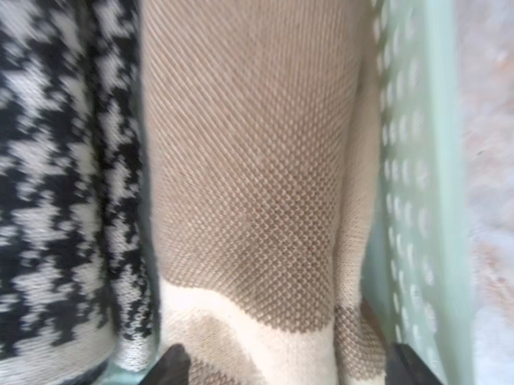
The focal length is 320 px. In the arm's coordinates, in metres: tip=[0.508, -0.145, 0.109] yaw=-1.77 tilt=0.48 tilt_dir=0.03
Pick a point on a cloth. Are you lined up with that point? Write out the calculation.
Cloth: pixel (257, 15)
Where the gripper would land: (298, 321)
Offset right in the picture ≈ -0.015 m
Offset up in the picture ≈ 0.102 m
Picture right, in the arm's axes = (cos(yaw), sin(yaw)) = (cos(-1.77), sin(-1.77)) = (-0.198, -0.980)
Picture up, in the arm's axes = (-sin(yaw), cos(yaw)) = (0.980, -0.198)
Move = offset right * picture right + offset up * picture up = -0.015 * (-0.198, -0.980) + 0.102 * (0.980, -0.198) = (0.103, -0.005) m
Target = tip + move = (0.508, -0.145) + (0.103, -0.005) = (0.611, -0.150) m
Distance to move = sqrt(0.103^2 + (-0.005)^2) = 0.103 m
Lined up (within 0.02 m)? 0.103 >= 0.02, so no
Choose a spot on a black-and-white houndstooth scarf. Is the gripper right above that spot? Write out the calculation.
Black-and-white houndstooth scarf: pixel (5, 194)
Where the gripper would land: (298, 321)
Offset right in the picture ≈ -0.122 m
Offset up in the picture ≈ 0.040 m
Picture right, in the arm's axes = (cos(yaw), sin(yaw)) = (cos(-1.77), sin(-1.77)) = (-0.198, -0.980)
Picture up, in the arm's axes = (-sin(yaw), cos(yaw)) = (0.980, -0.198)
Move = offset right * picture right + offset up * picture up = -0.122 * (-0.198, -0.980) + 0.040 * (0.980, -0.198) = (0.063, 0.112) m
Target = tip + move = (0.508, -0.145) + (0.063, 0.112) = (0.571, -0.033) m
Distance to move = sqrt(0.063^2 + 0.112^2) = 0.129 m
Lined up (within 0.02 m)? 0.129 >= 0.02, so no
